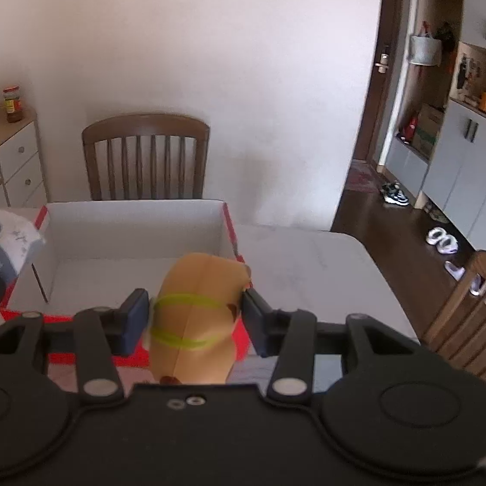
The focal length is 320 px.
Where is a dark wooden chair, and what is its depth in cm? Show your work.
Pixel: (146, 125)
Endpoints: (84, 157), (207, 155)
Span in the image = sqrt((207 - 84)**2 + (157 - 155)**2) = 123 px
Actual span ~ 44.4 cm
Depth = focal length * actual span / span in the image = 320 * 44.4 / 123 = 115.5 cm
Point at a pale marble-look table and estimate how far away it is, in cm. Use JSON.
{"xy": [307, 258], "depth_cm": 54.8}
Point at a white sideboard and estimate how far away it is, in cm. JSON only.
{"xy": [6, 167], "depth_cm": 94.5}
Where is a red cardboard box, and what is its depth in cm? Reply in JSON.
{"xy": [139, 236], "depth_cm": 50.1}
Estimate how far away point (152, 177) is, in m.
1.23
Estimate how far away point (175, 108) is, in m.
1.12
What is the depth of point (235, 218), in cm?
140.2
